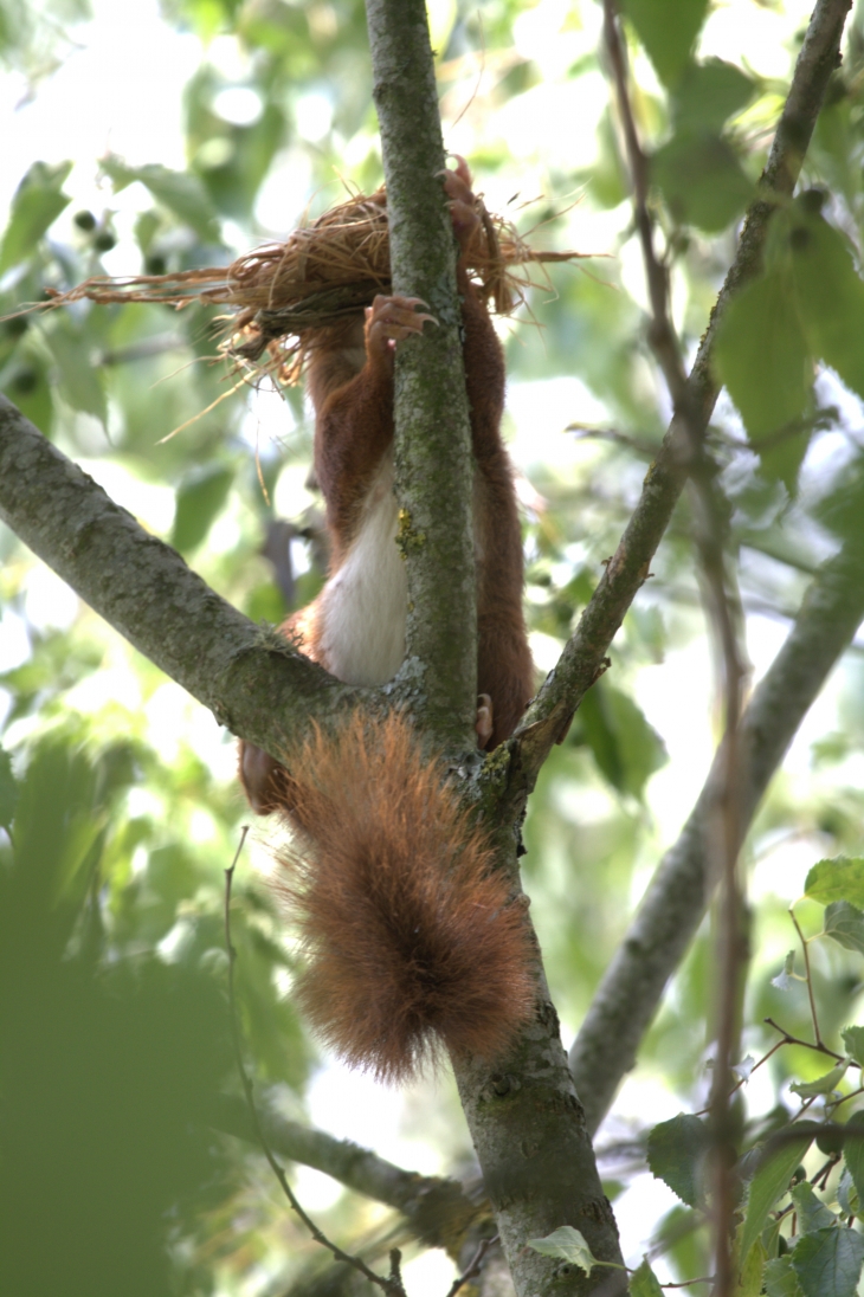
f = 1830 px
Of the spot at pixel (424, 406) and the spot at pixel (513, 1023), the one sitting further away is the spot at pixel (424, 406).
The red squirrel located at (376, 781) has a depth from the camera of 669 mm.
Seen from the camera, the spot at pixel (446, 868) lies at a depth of 662 mm.
